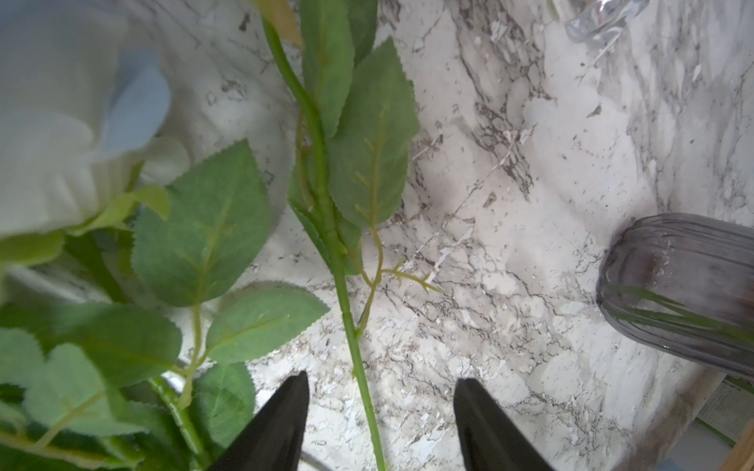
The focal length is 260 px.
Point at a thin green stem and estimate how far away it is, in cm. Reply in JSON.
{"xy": [323, 200], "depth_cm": 10.6}
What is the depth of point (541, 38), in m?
0.15
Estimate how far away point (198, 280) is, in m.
0.10
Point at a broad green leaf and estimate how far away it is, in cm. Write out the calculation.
Pixel: (194, 251)
Opposite edges: (148, 287), (260, 177)
Span in the image = sqrt((260 - 148)^2 + (287 - 177)^2) = 157 px
True span: about 5.1 cm
Distance = focal length * true span / span in the image = 260 * 5.1 / 157 = 8.4 cm
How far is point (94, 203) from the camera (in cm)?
6.7
